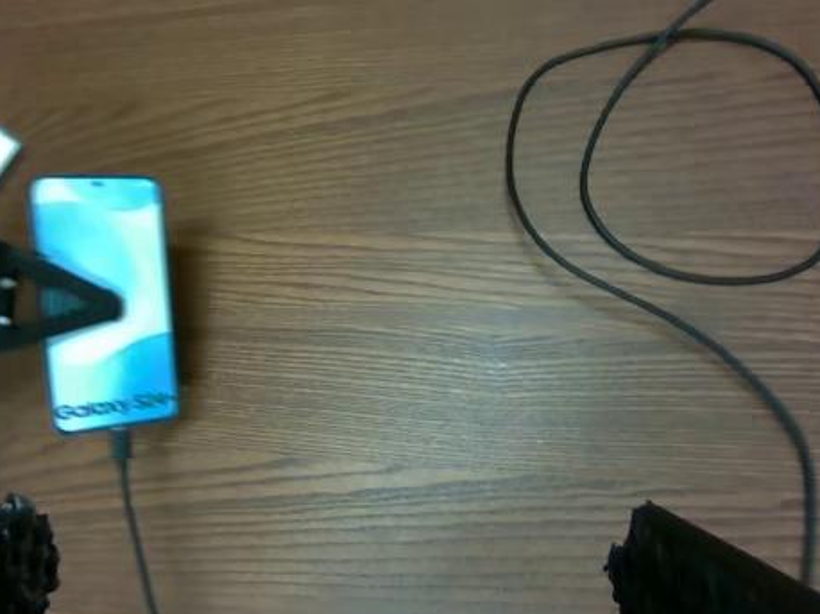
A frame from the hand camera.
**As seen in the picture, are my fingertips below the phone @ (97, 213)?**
Yes

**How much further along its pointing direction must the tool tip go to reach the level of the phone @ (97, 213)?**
Approx. 27.8 centimetres

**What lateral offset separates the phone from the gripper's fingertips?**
15.5 centimetres left

